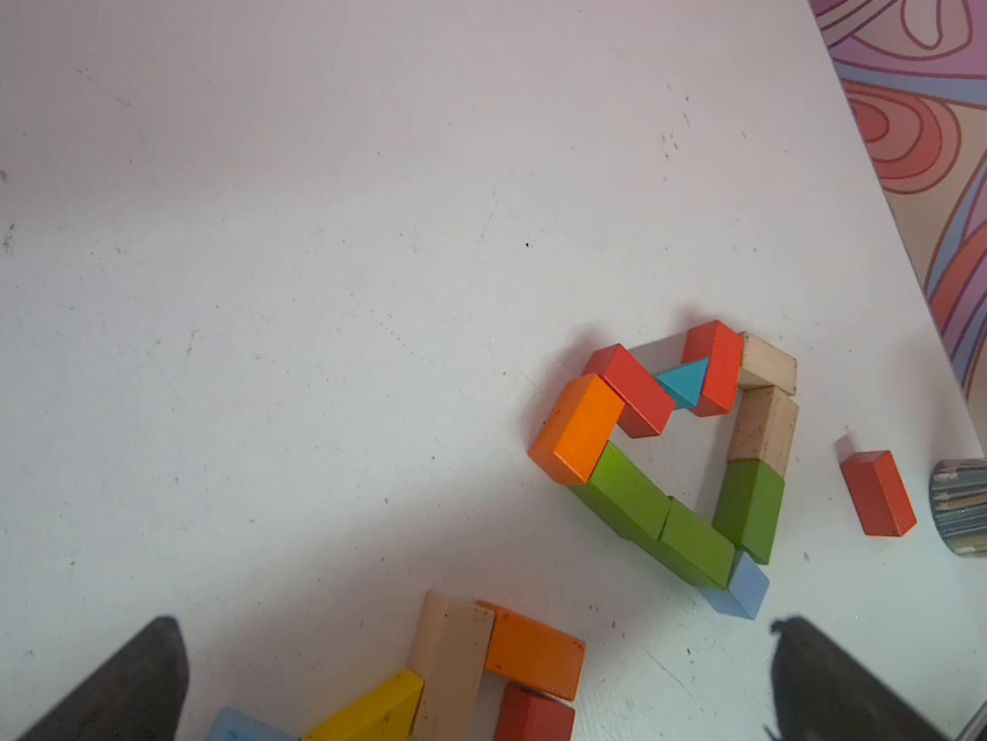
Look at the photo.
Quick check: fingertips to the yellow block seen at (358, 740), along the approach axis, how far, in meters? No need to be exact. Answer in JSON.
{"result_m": 0.10}
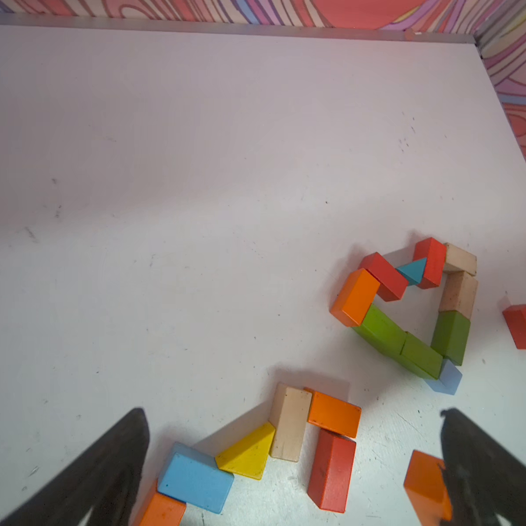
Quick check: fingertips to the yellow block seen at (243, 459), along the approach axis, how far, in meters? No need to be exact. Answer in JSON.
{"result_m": 0.10}
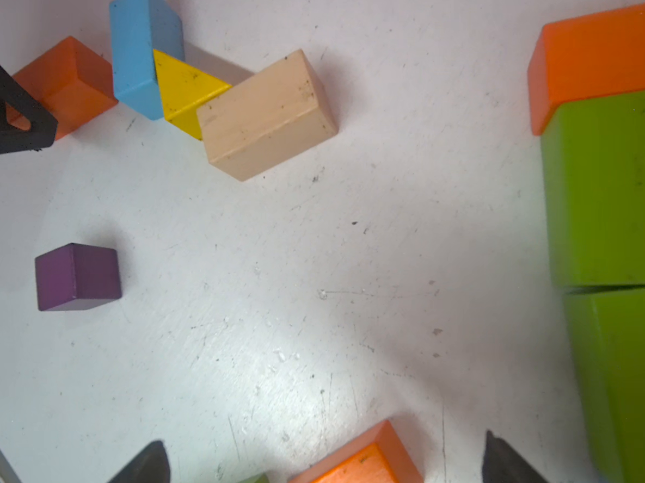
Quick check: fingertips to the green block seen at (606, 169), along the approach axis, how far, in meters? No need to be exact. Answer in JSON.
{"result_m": 0.06}
